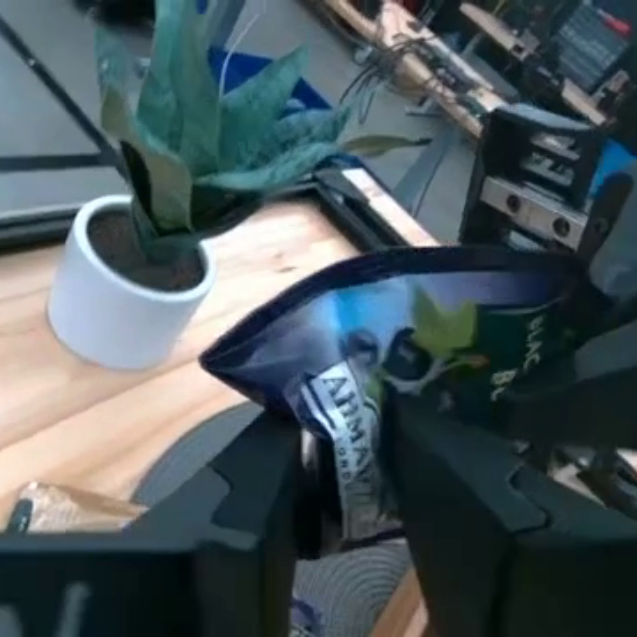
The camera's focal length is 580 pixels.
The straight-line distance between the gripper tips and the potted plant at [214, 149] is 213 millimeters.
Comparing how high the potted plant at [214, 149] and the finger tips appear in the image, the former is higher.
